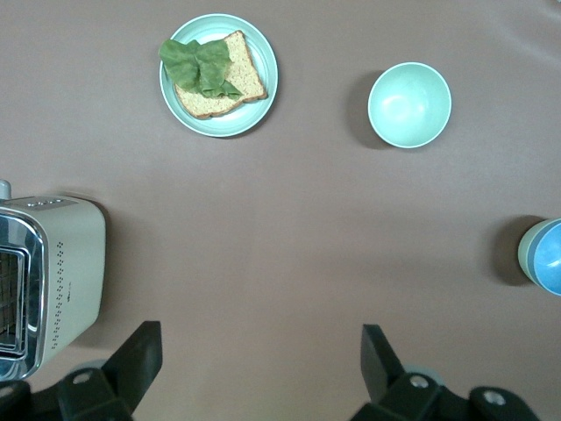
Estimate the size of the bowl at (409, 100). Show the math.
Actual size ≈ 13.8 cm
Edges: (409, 62), (409, 147)
Size in pixels = 147 - 62 = 85 px
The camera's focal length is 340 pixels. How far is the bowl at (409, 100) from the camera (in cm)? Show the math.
Distance = focal length * actual size / size in pixels = 340 * 13.8 / 85 = 55.2 cm
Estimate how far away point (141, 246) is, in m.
0.638
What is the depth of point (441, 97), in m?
0.561
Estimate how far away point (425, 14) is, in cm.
58.2
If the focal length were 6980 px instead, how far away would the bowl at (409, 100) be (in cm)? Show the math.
Distance = focal length * actual size / size in pixels = 6980 * 13.8 / 85 = 1133.2 cm
